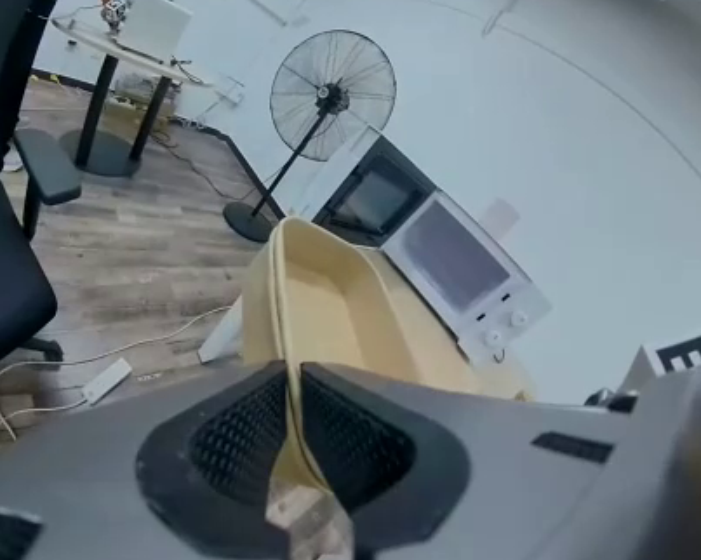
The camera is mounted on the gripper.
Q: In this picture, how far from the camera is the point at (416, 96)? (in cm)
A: 160.9 cm
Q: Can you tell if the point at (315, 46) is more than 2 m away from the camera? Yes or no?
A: No
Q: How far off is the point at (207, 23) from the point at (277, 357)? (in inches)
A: 124.3 in
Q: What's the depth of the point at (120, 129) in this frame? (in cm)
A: 133.7 cm
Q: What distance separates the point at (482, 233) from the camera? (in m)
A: 0.693 m
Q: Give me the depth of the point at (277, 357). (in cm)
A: 12.1 cm
